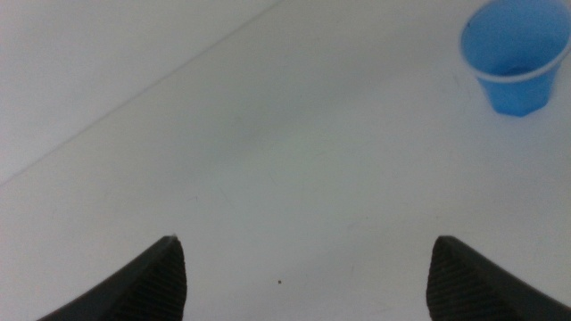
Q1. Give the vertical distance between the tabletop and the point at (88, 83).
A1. 0.071 m

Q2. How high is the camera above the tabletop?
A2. 0.336 m

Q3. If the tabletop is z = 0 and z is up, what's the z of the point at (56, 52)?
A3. 0.130 m

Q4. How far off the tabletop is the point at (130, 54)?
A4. 0.070 m

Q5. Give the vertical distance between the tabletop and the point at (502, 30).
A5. 0.057 m

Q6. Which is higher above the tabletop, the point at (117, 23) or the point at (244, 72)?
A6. The point at (117, 23)

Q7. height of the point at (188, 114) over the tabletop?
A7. 0.000 m

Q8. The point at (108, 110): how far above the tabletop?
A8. 0.018 m

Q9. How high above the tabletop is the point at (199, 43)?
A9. 0.027 m

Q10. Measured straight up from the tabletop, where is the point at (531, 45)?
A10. 0.038 m

